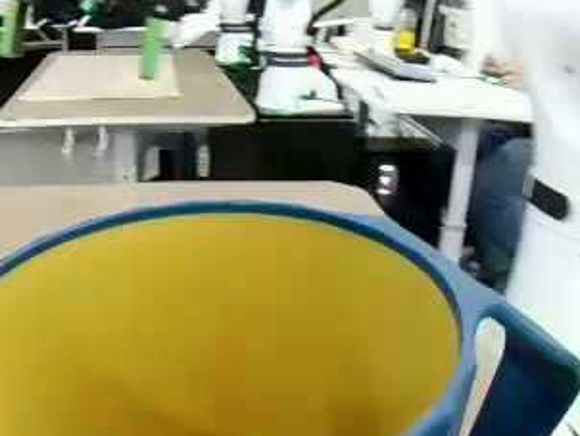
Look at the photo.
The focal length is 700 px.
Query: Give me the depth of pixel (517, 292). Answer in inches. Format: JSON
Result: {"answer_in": 27}
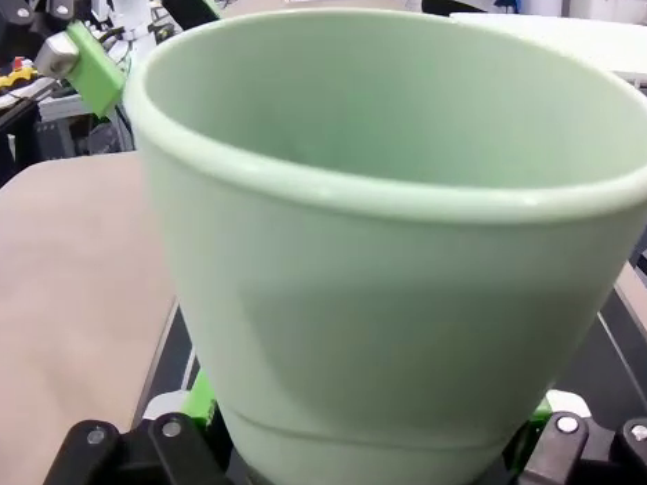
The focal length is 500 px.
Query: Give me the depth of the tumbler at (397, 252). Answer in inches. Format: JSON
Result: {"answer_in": 2}
